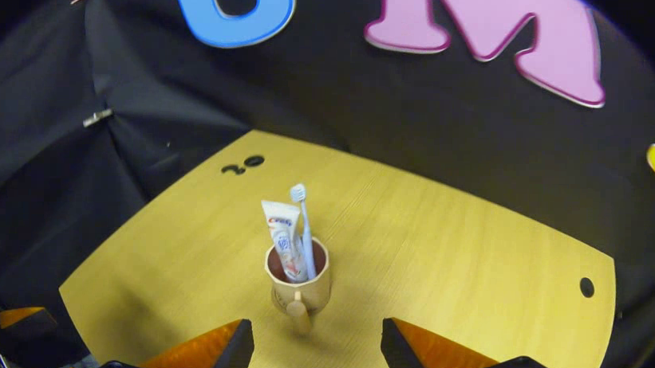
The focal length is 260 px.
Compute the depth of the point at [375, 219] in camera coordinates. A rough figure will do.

45 cm

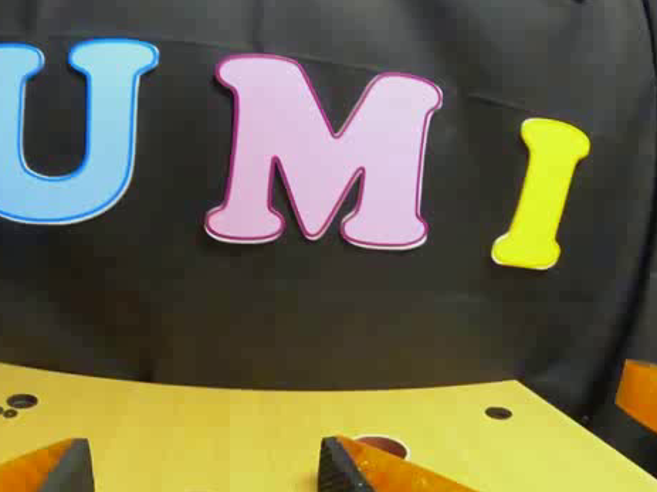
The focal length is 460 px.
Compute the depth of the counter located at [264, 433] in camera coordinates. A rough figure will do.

61 cm

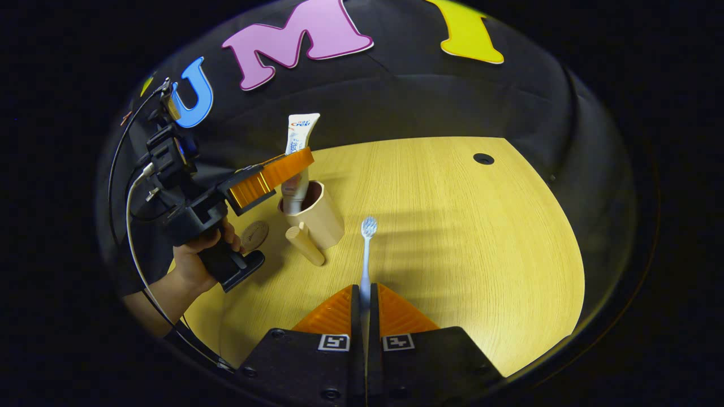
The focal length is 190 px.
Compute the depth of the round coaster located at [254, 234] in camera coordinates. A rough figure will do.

36 cm

